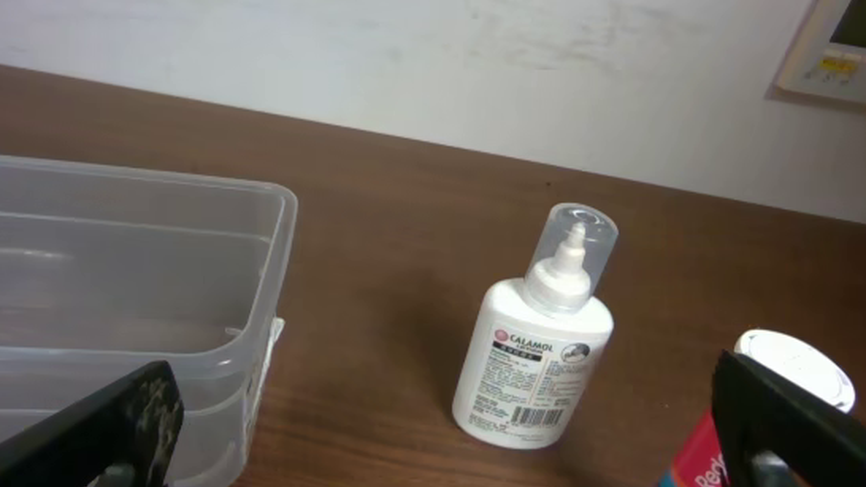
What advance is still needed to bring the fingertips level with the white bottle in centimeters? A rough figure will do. 12 centimeters
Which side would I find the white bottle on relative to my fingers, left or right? Right
